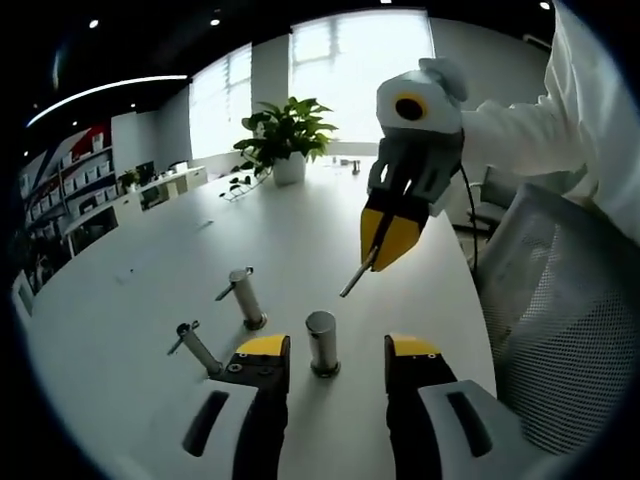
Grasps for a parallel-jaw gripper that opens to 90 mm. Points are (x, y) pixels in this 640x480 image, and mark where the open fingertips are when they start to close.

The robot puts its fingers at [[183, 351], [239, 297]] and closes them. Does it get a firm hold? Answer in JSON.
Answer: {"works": false, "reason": "finger_hits_object"}

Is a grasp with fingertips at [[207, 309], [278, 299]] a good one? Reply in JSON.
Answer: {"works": true}

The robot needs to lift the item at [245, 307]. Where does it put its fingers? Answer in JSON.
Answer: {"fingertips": [[224, 299], [263, 309]]}

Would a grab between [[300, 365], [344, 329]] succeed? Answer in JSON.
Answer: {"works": true}

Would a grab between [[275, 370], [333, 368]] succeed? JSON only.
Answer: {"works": false, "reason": "slips"}

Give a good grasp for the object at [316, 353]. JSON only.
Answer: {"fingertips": [[296, 348], [350, 343]]}

